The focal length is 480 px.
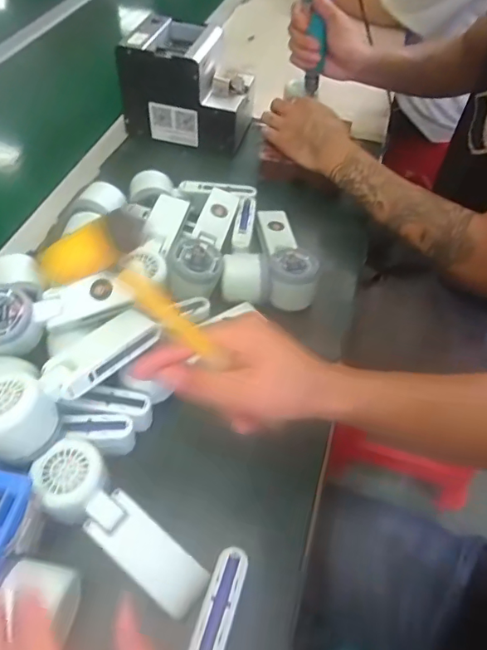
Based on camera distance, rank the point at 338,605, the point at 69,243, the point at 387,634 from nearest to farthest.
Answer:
the point at 69,243
the point at 387,634
the point at 338,605

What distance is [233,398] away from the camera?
1.161 feet

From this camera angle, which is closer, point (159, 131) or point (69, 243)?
point (69, 243)

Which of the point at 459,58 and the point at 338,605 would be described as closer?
the point at 338,605

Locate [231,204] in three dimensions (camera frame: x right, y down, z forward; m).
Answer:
(-0.016, -0.155, 0.610)

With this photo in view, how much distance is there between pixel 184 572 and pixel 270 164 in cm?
54.0

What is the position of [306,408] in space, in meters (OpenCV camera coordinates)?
(0.047, 0.062, 0.365)

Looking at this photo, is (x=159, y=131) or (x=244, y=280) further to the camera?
(x=159, y=131)

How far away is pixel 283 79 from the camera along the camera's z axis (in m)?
0.95

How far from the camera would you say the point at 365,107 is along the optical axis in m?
0.86

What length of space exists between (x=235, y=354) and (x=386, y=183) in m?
0.37

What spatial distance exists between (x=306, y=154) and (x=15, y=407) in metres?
0.49

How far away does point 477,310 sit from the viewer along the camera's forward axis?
736 millimetres

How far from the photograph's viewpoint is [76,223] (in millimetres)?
584

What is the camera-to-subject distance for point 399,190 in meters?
0.59

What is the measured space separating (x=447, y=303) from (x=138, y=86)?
571 millimetres

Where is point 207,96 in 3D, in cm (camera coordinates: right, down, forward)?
(-5.2, -33.6, 69.0)

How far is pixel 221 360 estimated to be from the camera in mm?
354

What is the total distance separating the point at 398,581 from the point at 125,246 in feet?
1.63

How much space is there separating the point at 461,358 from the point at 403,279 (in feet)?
0.54

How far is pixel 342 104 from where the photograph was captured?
2.769ft

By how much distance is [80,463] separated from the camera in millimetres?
410

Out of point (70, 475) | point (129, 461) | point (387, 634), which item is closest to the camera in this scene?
point (70, 475)
